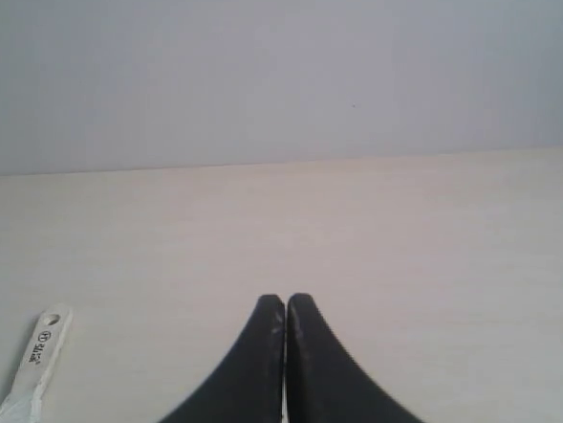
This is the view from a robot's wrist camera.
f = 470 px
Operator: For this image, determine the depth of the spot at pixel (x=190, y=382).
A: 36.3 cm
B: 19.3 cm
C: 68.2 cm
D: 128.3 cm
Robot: A
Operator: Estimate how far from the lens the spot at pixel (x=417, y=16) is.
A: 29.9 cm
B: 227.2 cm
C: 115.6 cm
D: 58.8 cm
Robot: D
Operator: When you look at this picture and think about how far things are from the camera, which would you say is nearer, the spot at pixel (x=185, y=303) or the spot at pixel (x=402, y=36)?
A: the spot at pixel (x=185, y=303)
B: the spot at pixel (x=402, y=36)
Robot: A
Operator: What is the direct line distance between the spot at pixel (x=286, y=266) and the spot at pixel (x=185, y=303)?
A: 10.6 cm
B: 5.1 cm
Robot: A
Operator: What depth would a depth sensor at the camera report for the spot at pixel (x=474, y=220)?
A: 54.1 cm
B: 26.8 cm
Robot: A
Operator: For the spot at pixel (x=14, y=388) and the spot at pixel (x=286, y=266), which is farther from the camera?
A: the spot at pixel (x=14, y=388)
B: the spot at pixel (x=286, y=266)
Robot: B
